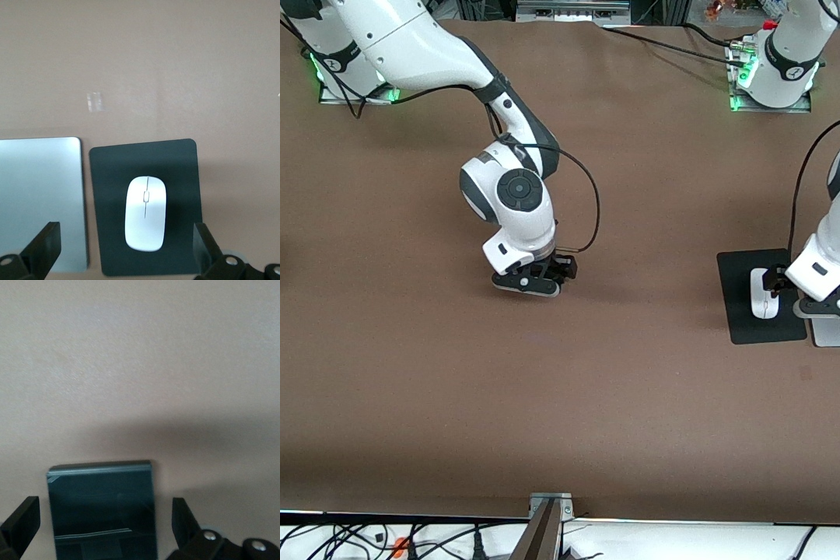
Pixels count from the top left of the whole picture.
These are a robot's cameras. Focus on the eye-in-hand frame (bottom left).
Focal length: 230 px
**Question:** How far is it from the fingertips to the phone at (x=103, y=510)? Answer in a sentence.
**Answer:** The phone at (x=103, y=510) is located 0.4 inches from the end effector's fingertips.

